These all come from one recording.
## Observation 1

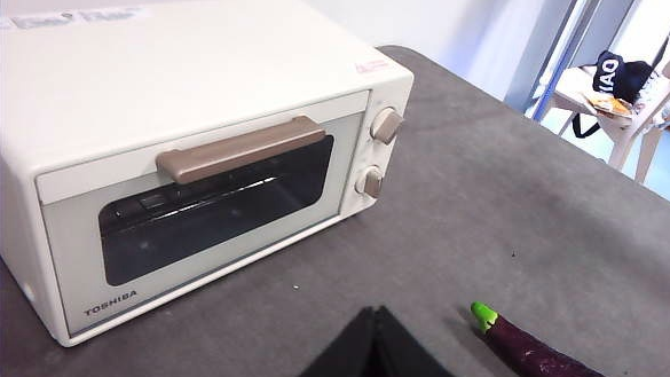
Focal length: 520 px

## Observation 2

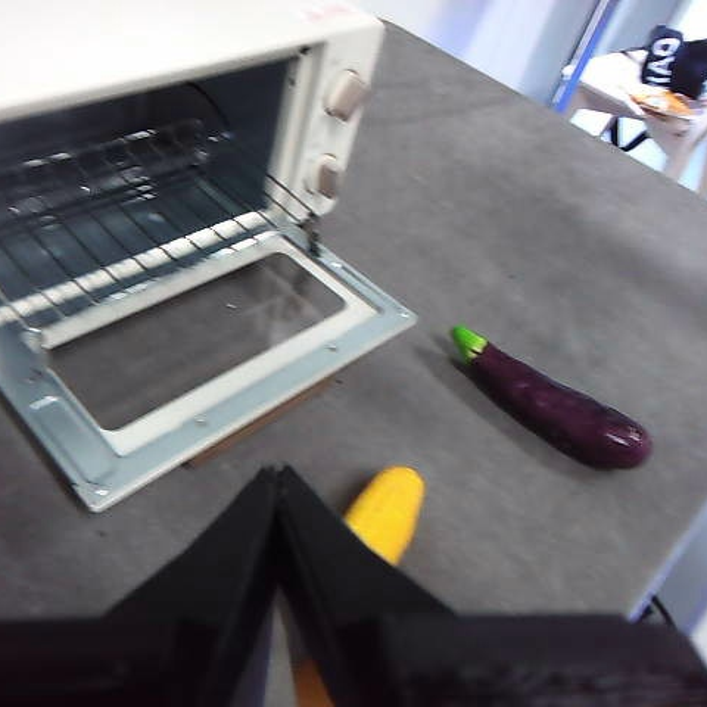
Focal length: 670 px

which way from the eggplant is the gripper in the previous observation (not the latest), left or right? Left.
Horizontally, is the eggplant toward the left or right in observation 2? Right.
